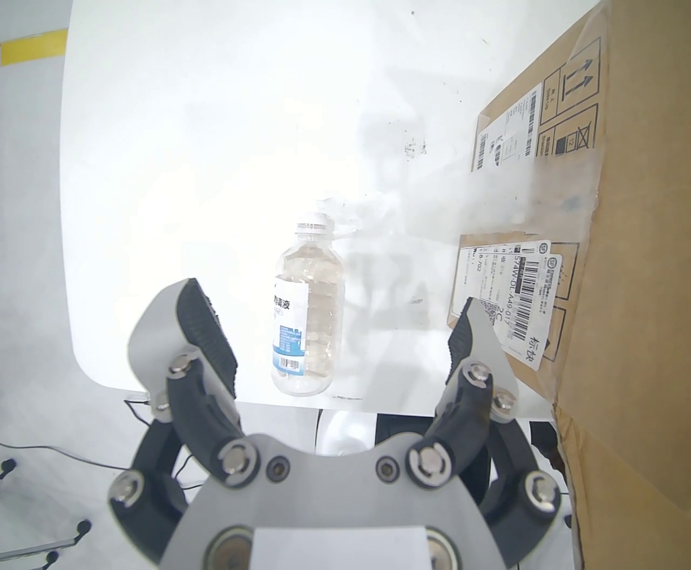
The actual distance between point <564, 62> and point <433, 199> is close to 0.153 m.
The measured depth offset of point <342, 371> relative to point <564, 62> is 0.178 m.
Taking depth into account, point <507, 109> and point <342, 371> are 0.310 m apart.
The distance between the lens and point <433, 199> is 0.283 m.
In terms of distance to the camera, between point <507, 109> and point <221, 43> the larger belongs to point <221, 43>.
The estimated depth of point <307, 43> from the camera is 0.257 m.
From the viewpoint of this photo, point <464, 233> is 0.286 m away.
